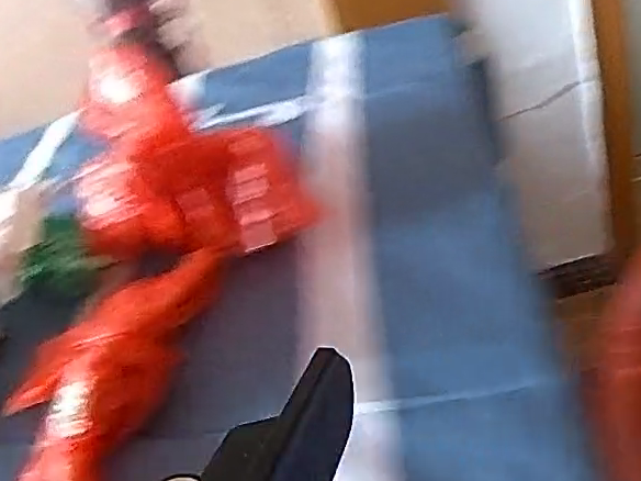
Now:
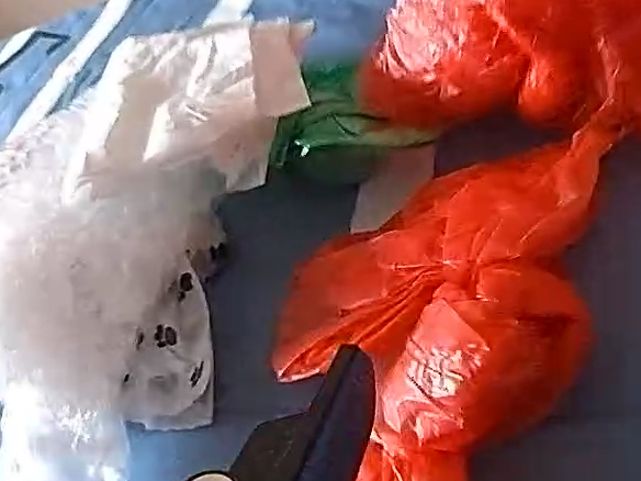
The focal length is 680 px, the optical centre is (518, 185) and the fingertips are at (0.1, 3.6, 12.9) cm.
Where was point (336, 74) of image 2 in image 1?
[68, 220]
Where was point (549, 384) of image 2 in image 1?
[136, 413]
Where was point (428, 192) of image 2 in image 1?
[107, 295]
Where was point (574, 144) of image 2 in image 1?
[189, 259]
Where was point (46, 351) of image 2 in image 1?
out of view
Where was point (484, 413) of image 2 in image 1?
[97, 434]
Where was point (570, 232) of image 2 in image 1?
[168, 317]
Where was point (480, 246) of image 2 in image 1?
[111, 328]
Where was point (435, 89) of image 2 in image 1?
[108, 228]
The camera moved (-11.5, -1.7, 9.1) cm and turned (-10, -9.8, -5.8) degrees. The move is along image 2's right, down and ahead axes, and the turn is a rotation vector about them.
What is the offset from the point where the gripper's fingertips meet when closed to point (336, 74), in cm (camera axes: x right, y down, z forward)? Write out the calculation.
In image 1: (68, 220)
Lens distortion: too large to triangulate
Depth by eye ~ 26.7 cm
Right of the camera ~ -7.4 cm
Down from the camera ~ -4.5 cm
Offset = (right, down, depth) - fingertips = (-7.4, -4.5, 26.7) - (0.1, 3.6, 12.9) = (-7.5, -8.1, 13.8) cm
Is that point where the fingertips would close? no
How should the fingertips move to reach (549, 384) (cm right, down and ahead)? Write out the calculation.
In image 1: (136, 413)
Lens distortion: too large to triangulate
Depth by eye ~ 15.4 cm
Right of the camera ~ 0.7 cm
Down from the camera ~ 4.7 cm
Offset = (right, down, depth) - fingertips = (0.7, 4.7, 15.4) - (0.1, 3.6, 12.9) = (0.6, 1.1, 2.5) cm
Is that point where the fingertips would close? no
